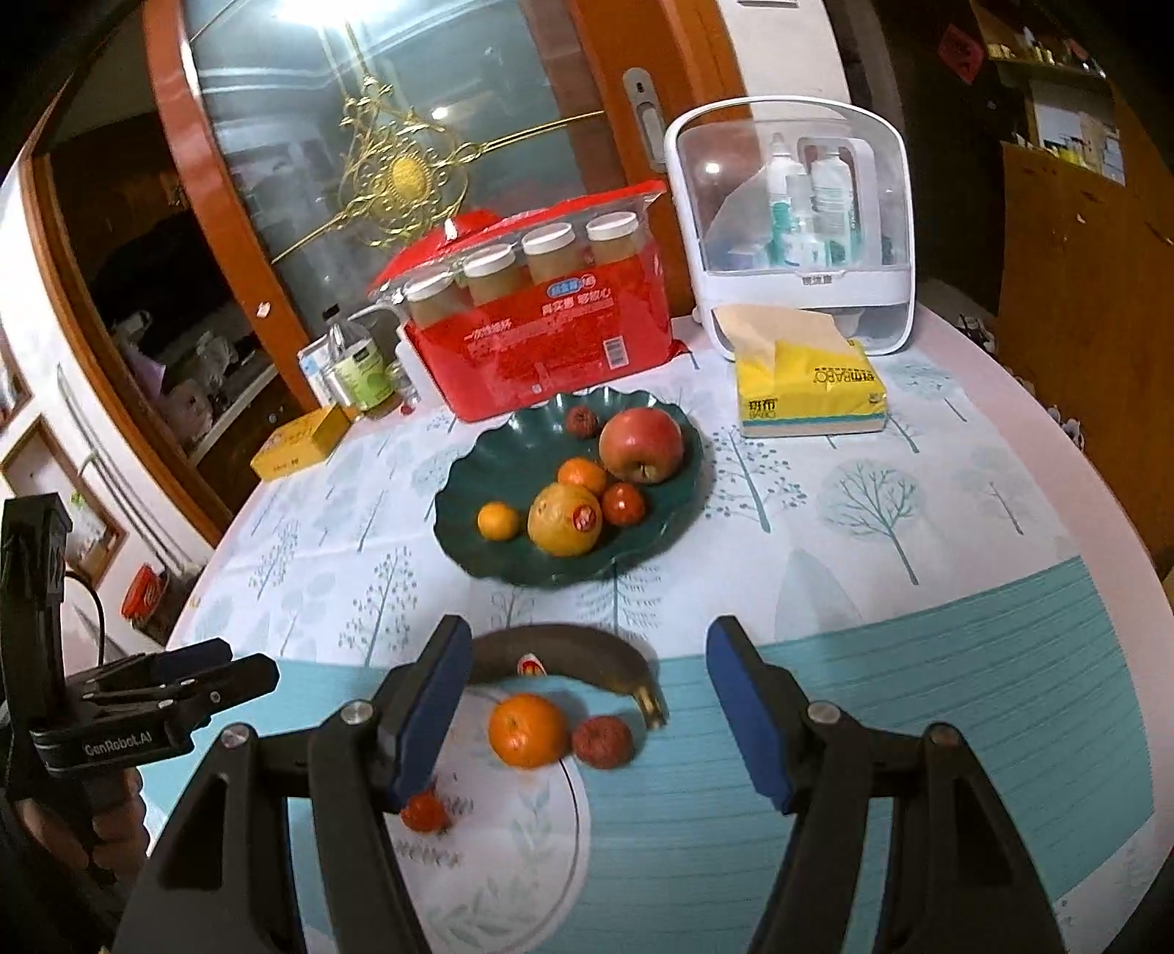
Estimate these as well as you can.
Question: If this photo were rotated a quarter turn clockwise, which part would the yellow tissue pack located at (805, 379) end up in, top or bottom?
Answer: Bottom.

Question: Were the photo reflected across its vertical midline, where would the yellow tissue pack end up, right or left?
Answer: Left.

